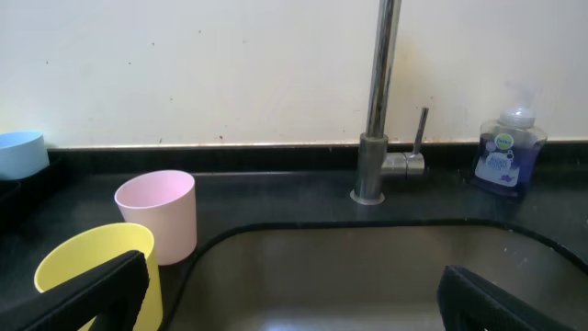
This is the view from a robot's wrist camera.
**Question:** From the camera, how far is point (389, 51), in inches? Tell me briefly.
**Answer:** Maybe 14.1 inches.

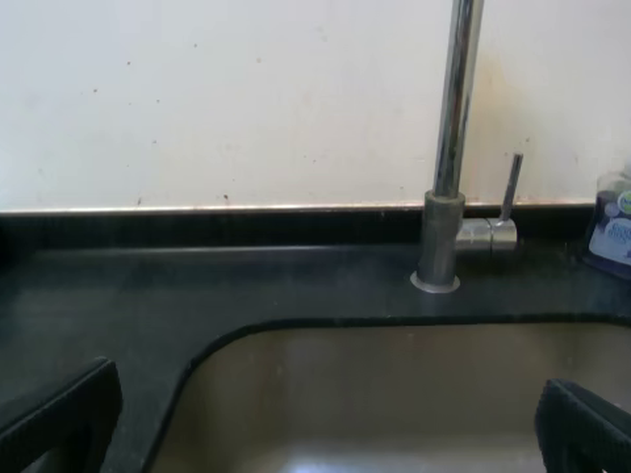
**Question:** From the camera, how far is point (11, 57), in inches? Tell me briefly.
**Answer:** Maybe 17.9 inches.

